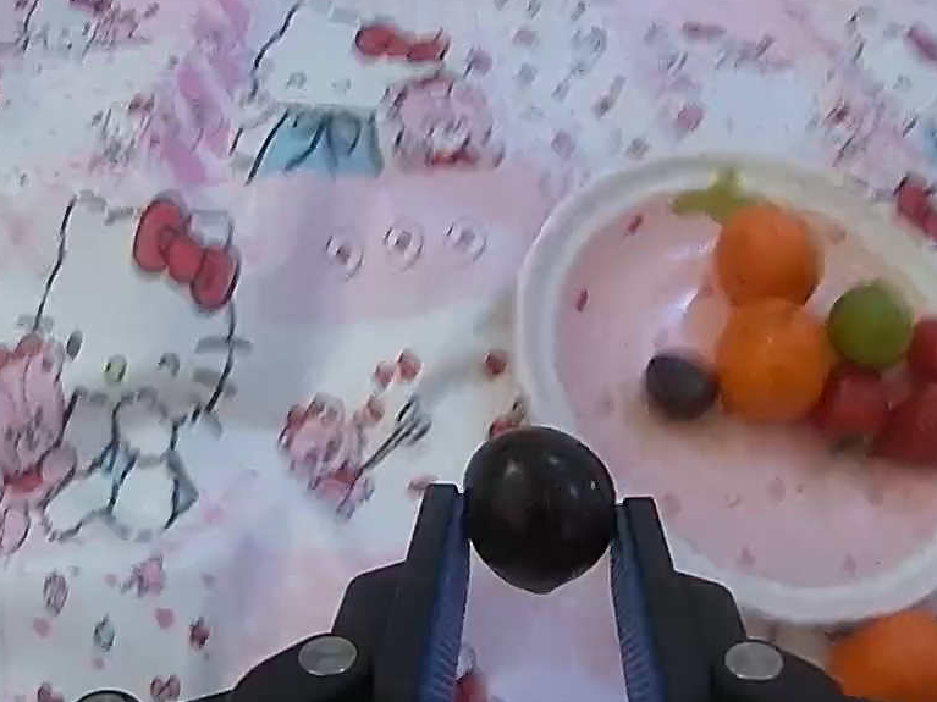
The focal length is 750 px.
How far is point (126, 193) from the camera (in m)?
0.245
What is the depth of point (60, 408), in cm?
21.1
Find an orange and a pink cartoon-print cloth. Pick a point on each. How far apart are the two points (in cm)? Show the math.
Orange: pixel (772, 354), depth ≈ 24.4 cm
Pink cartoon-print cloth: pixel (209, 194), depth ≈ 25.8 cm
Gap across the image ≈ 20.8 cm
Depth gap = 25.8 − 24.4 = 1.4 cm
Total distance = √(gap across the image² + depth gap²) = √(20.8² + 1.4²) = 20.8 cm
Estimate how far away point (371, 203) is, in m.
0.277
